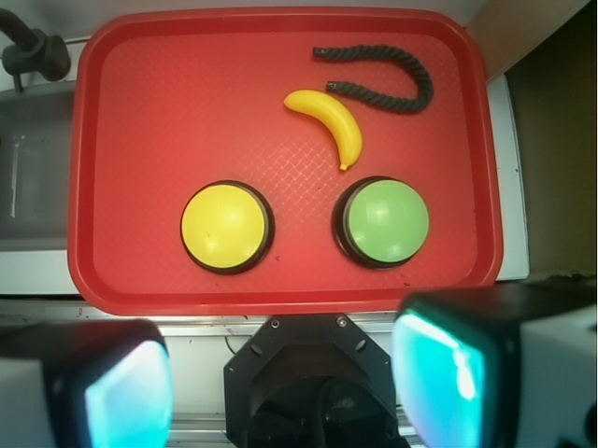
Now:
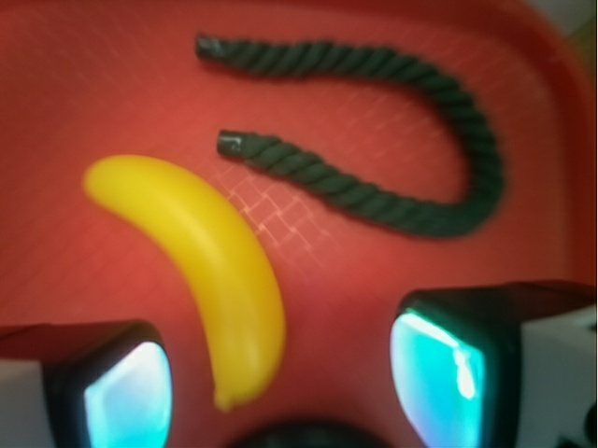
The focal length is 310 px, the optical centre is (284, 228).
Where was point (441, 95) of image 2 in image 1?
[405, 61]
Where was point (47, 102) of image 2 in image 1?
[253, 77]
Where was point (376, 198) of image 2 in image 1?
[385, 98]
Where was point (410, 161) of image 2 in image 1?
[396, 87]
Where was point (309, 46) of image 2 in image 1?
[355, 48]
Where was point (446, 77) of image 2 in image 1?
[406, 54]
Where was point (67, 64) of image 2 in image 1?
[258, 62]
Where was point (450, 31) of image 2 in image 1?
[408, 34]
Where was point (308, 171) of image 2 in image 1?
[360, 91]
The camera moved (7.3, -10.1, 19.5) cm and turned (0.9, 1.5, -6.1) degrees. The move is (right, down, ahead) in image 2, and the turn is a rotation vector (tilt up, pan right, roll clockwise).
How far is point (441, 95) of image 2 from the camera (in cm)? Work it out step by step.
Match in image 1: (405, 61)
Lens distortion: too large to triangulate
Depth by eye: about 11.3 cm
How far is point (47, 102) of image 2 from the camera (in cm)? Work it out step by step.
Match in image 1: (253, 77)
Lens distortion: too large to triangulate
Depth by eye: about 11.6 cm
